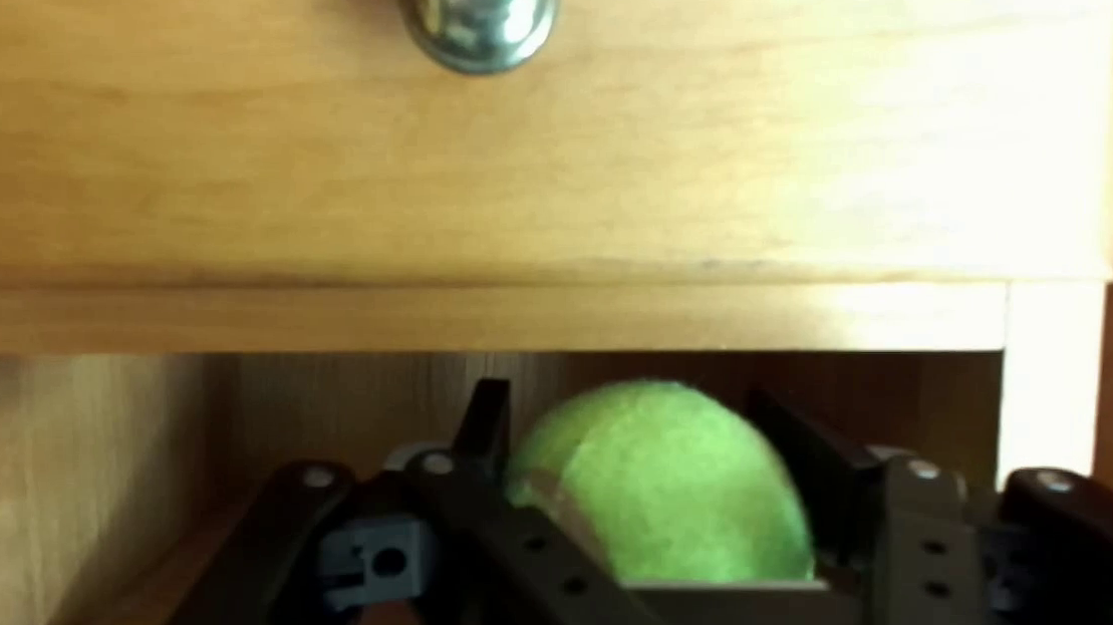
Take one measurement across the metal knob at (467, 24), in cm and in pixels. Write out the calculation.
True size ~ 2.0 cm
Edges: (405, 24), (553, 24)
Apparent size = 553 - 405 = 148 px
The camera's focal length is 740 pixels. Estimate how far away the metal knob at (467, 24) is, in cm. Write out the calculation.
Distance from the camera = focal length * true size / apparent size = 740 * 2.0 / 148 = 10.0 cm
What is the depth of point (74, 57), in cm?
11.2
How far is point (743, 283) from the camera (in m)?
0.12
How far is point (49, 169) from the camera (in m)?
0.12
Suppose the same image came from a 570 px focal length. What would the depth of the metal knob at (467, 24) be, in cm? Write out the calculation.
Distance from the camera = focal length * true size / apparent size = 570 * 2.0 / 148 = 7.7 cm
